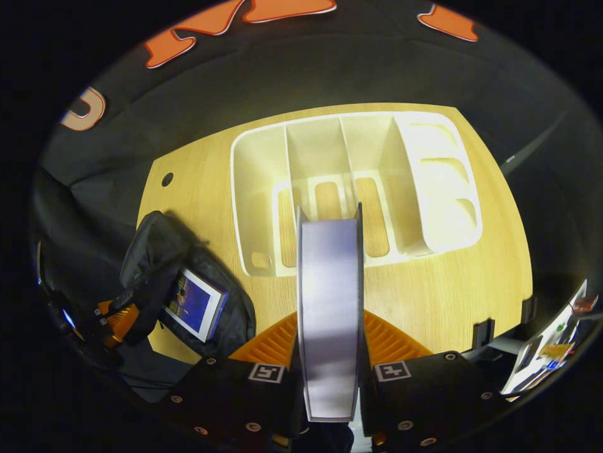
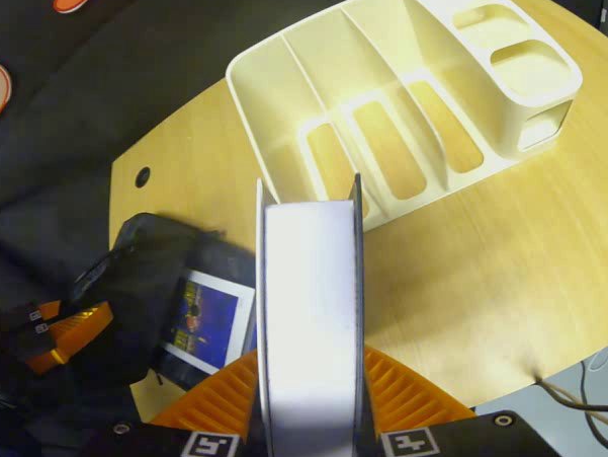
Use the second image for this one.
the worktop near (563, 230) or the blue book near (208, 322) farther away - the blue book
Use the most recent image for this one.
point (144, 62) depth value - 48.9 centimeters
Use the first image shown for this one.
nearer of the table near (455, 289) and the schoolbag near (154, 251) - the table
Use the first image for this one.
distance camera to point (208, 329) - 35.2 centimeters
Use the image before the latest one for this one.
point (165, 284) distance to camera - 35.0 centimeters
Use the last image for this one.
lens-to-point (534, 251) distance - 28.7 centimeters
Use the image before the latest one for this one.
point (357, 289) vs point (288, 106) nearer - point (357, 289)
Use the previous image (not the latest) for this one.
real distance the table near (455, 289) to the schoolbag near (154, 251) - 64.4 centimeters
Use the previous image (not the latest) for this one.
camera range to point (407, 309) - 29.7 centimeters
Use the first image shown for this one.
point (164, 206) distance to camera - 52.6 centimeters
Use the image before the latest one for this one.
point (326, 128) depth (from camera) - 26.3 centimeters
